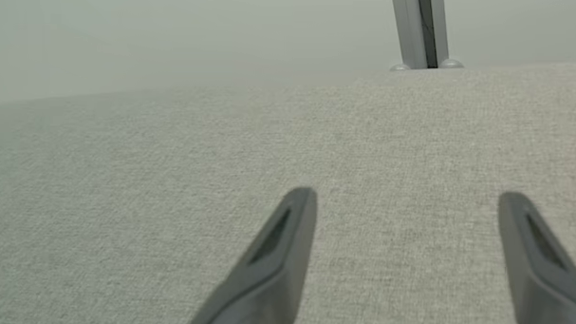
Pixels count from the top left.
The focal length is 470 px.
(1) Estimate the camera's range to the spot at (x=424, y=108).
(a) 598mm
(b) 313mm
(c) 1145mm
Solution: b
(2) hey which is further back, the spot at (x=425, y=200) or the spot at (x=27, y=239)
(a) the spot at (x=27, y=239)
(b) the spot at (x=425, y=200)
Solution: a
(3) depth from camera for the spot at (x=448, y=264)
(a) 71mm
(b) 186mm
(c) 115mm
(d) 301mm
Solution: b
(4) Can you tell if the spot at (x=481, y=299) is closer to the camera than the spot at (x=425, y=53)?
(a) No
(b) Yes
Solution: b
(5) I want to know how far the spot at (x=558, y=101) is from the spot at (x=425, y=200).
(a) 42mm
(b) 240mm
(c) 134mm
(d) 75mm
Solution: c
(6) Not the pixel distance, the real one: how far is the spot at (x=448, y=264) from the spot at (x=425, y=53)?
(a) 262mm
(b) 562mm
(c) 1208mm
Solution: b
(7) What is the distance between the camera and the spot at (x=558, y=101)?
(a) 85mm
(b) 276mm
(c) 154mm
(d) 47mm
Solution: b
